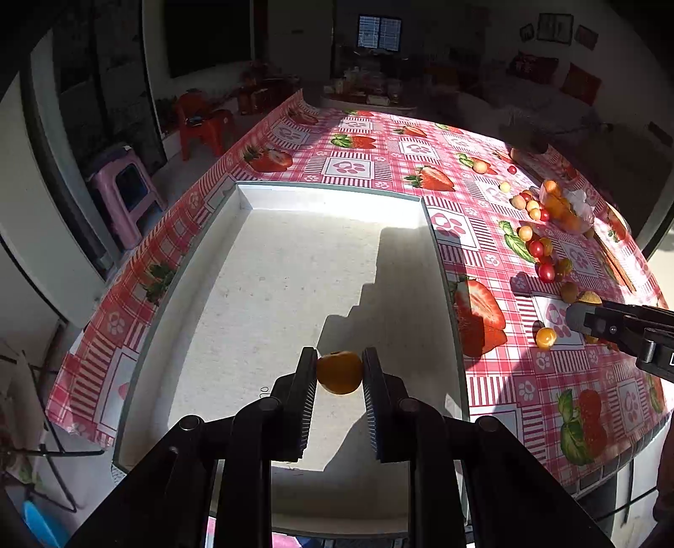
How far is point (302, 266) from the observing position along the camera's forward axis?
22.6 cm

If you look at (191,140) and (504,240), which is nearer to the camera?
(504,240)

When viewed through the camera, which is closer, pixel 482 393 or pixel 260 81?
pixel 482 393

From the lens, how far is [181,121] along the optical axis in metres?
1.37

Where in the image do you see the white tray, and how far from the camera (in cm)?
(295, 198), 26.4 cm

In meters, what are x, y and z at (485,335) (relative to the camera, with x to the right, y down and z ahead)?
(0.124, 0.040, 0.194)

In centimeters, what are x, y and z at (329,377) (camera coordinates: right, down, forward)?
(-0.4, 4.0, 11.1)

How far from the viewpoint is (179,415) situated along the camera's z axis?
13.7cm

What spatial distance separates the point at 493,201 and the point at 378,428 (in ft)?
1.28

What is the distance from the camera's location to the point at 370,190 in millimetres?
254

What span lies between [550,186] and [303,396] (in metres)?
0.49

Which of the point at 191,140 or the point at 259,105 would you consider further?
the point at 259,105

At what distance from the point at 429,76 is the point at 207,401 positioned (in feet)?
13.57

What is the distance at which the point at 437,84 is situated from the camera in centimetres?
259.8

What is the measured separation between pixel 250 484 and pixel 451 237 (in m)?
0.28

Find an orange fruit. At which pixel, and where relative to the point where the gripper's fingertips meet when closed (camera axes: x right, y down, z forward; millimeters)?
(339,372), offset (1, 2, -20)

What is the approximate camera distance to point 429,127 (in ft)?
1.77

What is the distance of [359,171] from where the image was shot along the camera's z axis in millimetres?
348

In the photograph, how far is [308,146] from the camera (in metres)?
0.41
